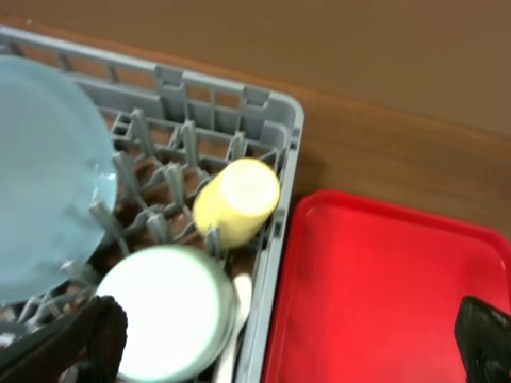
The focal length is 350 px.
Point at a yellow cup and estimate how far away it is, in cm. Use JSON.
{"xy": [237, 200], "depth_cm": 30.4}
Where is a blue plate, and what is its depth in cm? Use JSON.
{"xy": [14, 175], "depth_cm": 27.4}
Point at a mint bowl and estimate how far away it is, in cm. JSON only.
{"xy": [163, 313], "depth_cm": 26.4}
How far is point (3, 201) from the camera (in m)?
0.27
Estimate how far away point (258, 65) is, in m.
0.50
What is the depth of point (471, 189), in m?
0.49
